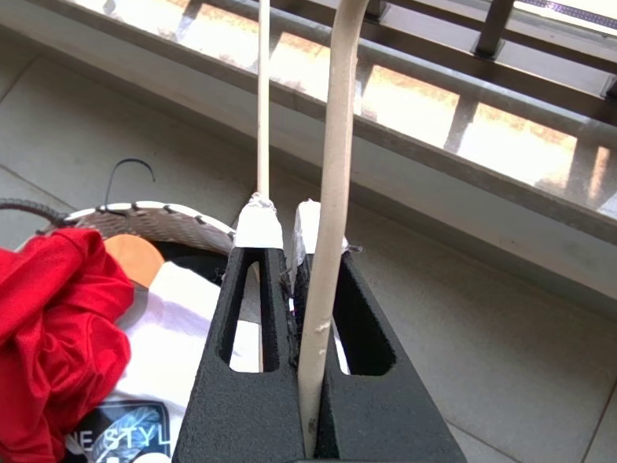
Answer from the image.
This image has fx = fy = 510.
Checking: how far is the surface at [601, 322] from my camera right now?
76.5 centimeters

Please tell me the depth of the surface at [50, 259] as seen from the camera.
41.2 centimeters

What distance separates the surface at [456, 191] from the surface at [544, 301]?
25.7 centimeters

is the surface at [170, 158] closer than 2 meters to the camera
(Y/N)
Y

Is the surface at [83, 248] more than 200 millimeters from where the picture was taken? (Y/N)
Y

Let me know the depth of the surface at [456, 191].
64.7 centimeters

